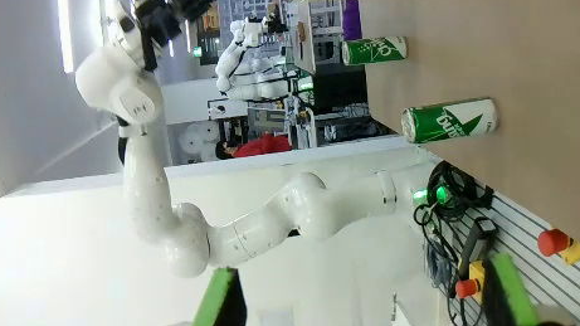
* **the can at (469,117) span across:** 48 mm
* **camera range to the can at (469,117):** 619 mm
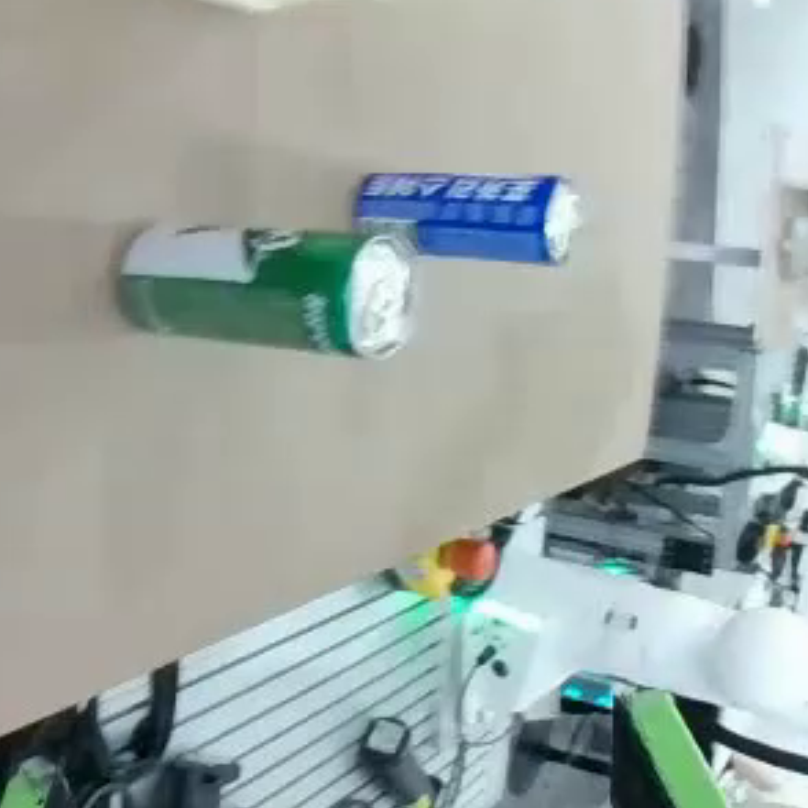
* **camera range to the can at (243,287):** 406 mm
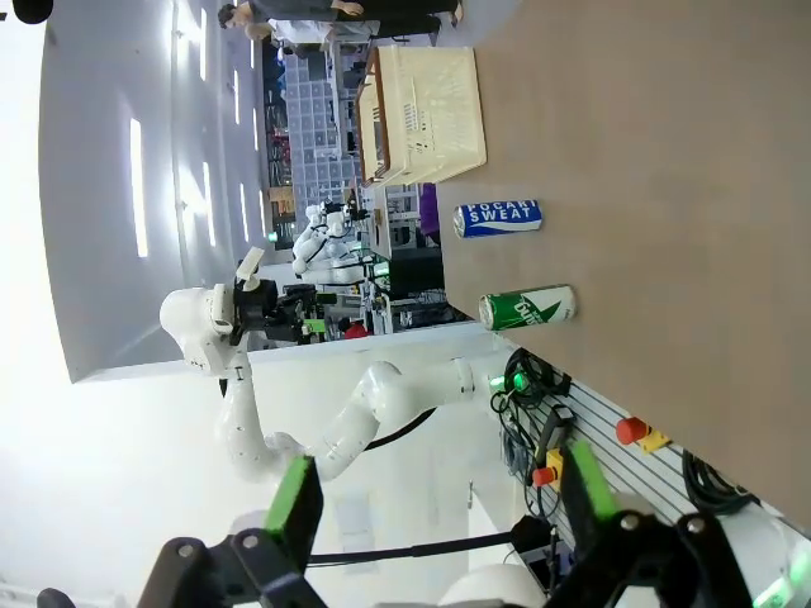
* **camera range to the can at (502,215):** 682 mm
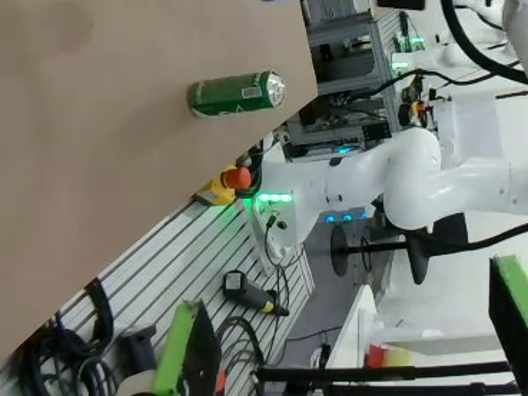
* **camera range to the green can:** 678 mm
